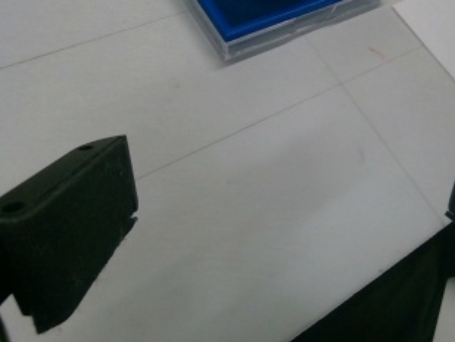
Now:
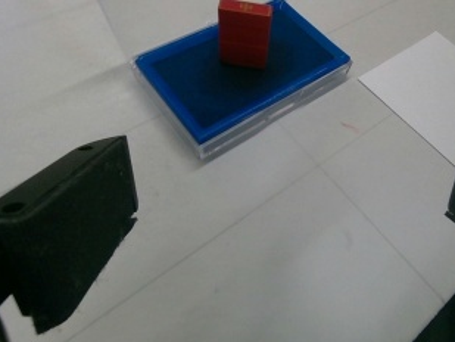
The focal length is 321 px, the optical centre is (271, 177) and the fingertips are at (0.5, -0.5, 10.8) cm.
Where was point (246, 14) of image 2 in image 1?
out of view
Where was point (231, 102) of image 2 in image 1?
[262, 5]
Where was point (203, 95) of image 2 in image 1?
out of view
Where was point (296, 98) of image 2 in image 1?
[327, 14]
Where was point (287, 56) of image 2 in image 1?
out of view
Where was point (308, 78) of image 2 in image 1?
out of view
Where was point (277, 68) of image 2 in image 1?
out of view
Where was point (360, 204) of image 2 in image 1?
[377, 126]
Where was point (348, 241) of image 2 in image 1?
[360, 157]
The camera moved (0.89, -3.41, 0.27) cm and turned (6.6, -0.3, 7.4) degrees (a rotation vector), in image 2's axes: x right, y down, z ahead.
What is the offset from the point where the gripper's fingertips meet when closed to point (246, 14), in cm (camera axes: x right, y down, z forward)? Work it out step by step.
In image 1: out of view, so can't triangulate
Estimated depth ≈ 19.5 cm
Right of the camera = (x - centre x) × depth / focal length = (246 - 271) × 19.5 / 321 = -1.5 cm
Down from the camera = (y - centre y) × depth / focal length = (14 - 177) × 19.5 / 321 = -9.9 cm
Offset = (right, down, depth) - fingertips = (-1.5, -9.9, 19.5) - (0.5, -0.5, 10.8) = (-2.0, -9.4, 8.7) cm
Between the fingers? no
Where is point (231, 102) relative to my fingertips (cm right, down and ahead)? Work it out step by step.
In image 1: (262, 5)
Lens distortion: small
Without the rotation = (262, 5) rotated by (-6.6, 0.3, -7.4) degrees = (245, 52)
Shift in y = 52 - 102 = -50 px
Pixels from centre = 52 - 177 = -125 px
Depth = (focal length × move down - pixels from centre × move ahead) / shift = (321 × (-3.41) - (-125) × 0.27) / (-50) = (-1094.61 - (-33.75)) / (-50) = -1060.86 / (-50) = 21.2 cm
Right of the camera = (x - centre x) × depth / focal length = (231 - 271) × 21.2 / 321 = -2.6 cm
Down from the camera = (y - centre y) × depth / focal length = (102 - 177) × 21.2 / 321 = -5.0 cm
Offset = (right, down, depth) - fingertips = (-2.6, -5.0, 21.2) - (0.5, -0.5, 10.8) = (-3.1, -4.5, 10.4) cm
Between the fingers? no
